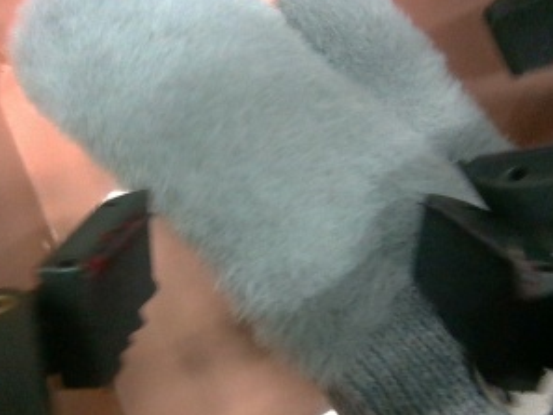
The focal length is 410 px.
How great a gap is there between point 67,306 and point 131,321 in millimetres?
18

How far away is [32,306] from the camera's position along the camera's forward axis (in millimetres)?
59

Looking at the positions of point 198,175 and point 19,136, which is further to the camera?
point 19,136

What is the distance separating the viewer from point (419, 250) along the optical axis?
88mm

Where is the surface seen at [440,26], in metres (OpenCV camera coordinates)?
(0.065, -0.072, 0.165)

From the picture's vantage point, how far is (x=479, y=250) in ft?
0.231

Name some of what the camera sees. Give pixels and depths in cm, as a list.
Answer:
- grey fluffy mitten (244, 179): 8.7 cm

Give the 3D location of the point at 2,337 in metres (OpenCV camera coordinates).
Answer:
(-0.037, 0.018, 0.052)

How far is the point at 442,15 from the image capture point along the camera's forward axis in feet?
0.535

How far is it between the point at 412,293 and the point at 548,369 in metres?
0.027

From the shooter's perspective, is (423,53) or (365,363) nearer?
(365,363)

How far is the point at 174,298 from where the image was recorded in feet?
0.503

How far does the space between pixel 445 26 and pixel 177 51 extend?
11.8 centimetres

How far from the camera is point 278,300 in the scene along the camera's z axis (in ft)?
0.278

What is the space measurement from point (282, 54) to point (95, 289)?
0.070 metres

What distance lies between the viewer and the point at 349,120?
0.317 ft

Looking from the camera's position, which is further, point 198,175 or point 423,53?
point 423,53

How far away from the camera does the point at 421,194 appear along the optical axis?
93 millimetres
